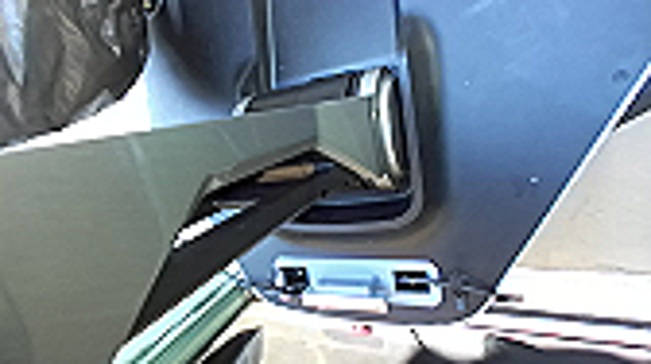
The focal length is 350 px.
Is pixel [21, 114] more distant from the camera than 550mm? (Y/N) N
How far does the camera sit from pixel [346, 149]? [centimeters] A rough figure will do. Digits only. 29
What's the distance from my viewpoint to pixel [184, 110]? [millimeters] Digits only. 533
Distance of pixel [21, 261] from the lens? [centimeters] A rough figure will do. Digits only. 10
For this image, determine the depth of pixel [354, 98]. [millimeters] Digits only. 300
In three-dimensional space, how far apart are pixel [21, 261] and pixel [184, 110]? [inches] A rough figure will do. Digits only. 19
